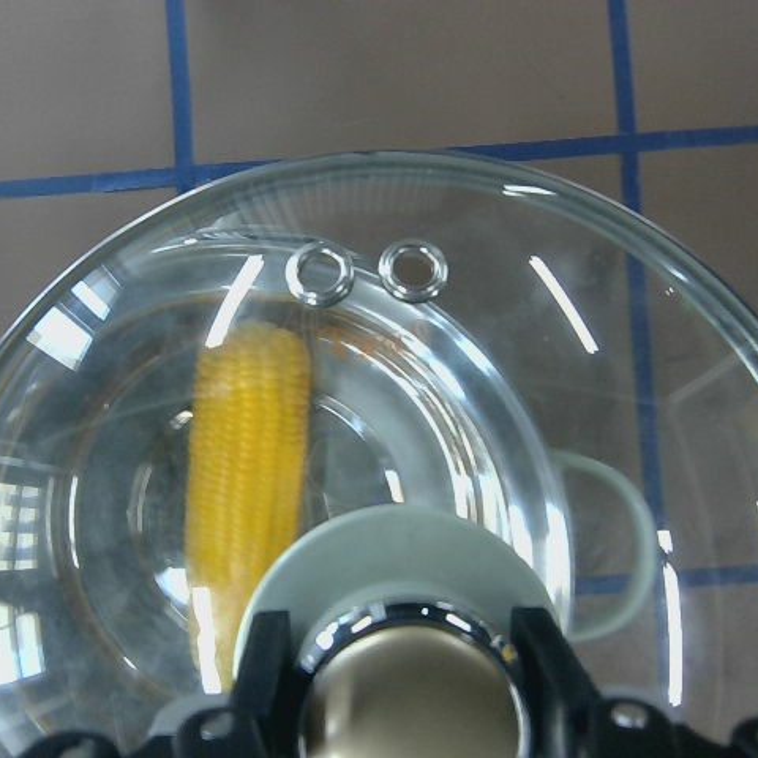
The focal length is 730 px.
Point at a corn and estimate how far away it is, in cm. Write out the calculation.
Location: (251, 382)
Edge pixels: (186, 503), (301, 511)
Apparent span = √((301 − 186)² + (511 − 503)²) = 115 px
Physical span ≈ 3.7 cm
Distance = focal length × physical span ÷ apparent span = 730 × 3.7 ÷ 115 = 23.5 cm
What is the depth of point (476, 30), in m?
0.399
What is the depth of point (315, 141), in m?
0.400
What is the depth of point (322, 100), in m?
0.400
